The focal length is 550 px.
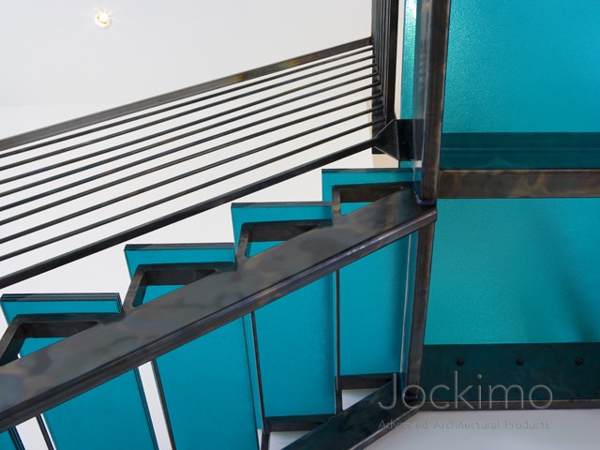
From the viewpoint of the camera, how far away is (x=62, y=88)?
5145mm

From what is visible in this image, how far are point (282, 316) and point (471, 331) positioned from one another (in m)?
0.63

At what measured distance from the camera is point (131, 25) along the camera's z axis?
4.48 meters

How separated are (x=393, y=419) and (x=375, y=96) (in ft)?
3.89

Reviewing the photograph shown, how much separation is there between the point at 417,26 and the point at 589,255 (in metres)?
0.84

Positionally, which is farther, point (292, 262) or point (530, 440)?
point (530, 440)

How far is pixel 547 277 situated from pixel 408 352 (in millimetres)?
491

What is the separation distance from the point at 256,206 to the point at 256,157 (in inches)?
127

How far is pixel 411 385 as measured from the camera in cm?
128

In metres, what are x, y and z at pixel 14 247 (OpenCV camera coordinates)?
(-1.86, 0.14, 3.60)

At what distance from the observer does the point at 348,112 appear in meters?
4.59

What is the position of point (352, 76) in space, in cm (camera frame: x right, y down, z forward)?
(45, -129, 479)

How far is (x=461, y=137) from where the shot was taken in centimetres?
122

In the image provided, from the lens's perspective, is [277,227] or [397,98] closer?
[277,227]

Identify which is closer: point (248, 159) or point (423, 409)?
point (423, 409)

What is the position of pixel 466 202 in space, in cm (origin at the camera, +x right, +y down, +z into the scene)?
(41, -6, 136)

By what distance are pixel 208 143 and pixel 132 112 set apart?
2269mm

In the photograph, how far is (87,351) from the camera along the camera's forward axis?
2.49ft

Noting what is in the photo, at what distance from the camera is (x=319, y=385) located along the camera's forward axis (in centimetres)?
128

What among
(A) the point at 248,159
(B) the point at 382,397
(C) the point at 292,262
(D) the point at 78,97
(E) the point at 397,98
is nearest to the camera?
(C) the point at 292,262

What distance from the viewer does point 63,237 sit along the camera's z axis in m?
1.50

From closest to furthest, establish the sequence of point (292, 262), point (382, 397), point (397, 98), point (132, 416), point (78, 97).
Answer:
point (292, 262) → point (132, 416) → point (382, 397) → point (397, 98) → point (78, 97)

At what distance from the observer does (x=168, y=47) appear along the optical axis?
4.73 m
